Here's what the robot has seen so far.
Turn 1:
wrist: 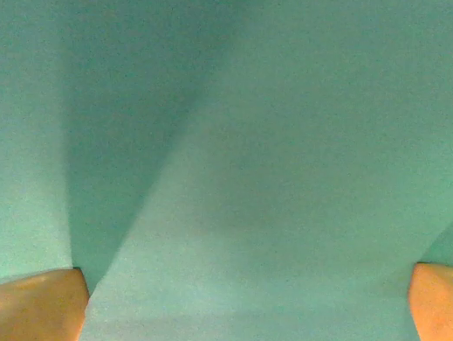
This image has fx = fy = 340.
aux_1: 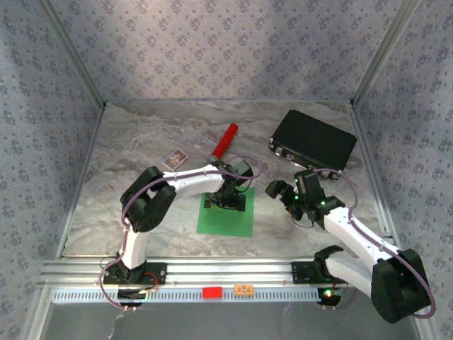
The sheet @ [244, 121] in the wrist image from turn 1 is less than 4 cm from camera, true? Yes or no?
no
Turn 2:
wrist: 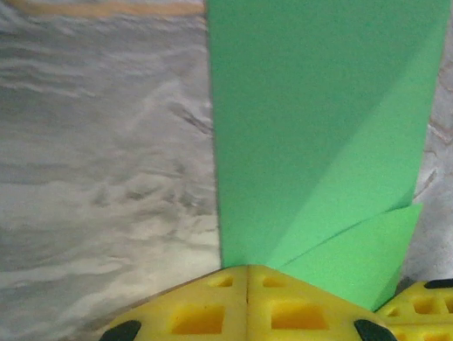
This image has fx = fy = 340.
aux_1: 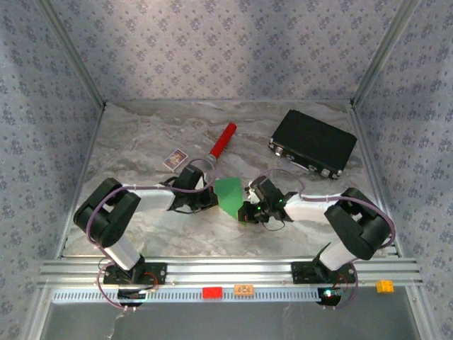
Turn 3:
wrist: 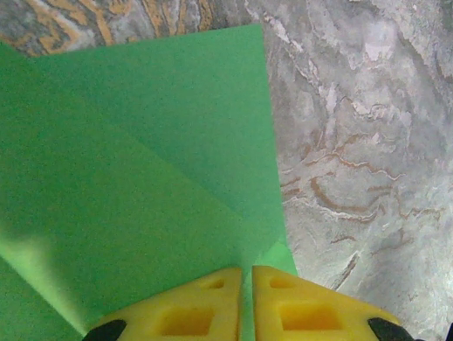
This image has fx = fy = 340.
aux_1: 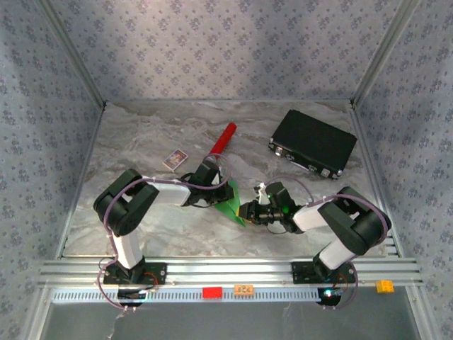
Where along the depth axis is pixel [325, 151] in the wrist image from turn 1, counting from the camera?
about 7.6 cm
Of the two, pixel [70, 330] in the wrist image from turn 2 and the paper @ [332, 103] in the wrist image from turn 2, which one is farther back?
the paper @ [332, 103] in the wrist image from turn 2
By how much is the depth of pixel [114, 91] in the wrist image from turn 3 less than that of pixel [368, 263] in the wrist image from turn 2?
7.7 cm
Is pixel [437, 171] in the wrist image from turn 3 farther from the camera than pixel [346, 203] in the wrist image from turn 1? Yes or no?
yes
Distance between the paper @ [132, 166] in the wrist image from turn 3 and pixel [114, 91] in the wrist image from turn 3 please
about 1.5 cm
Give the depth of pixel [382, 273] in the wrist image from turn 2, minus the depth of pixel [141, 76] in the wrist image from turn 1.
8.2 cm
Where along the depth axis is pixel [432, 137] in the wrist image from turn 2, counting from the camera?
about 15.0 cm
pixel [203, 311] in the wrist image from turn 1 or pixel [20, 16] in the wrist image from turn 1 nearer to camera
pixel [20, 16] in the wrist image from turn 1
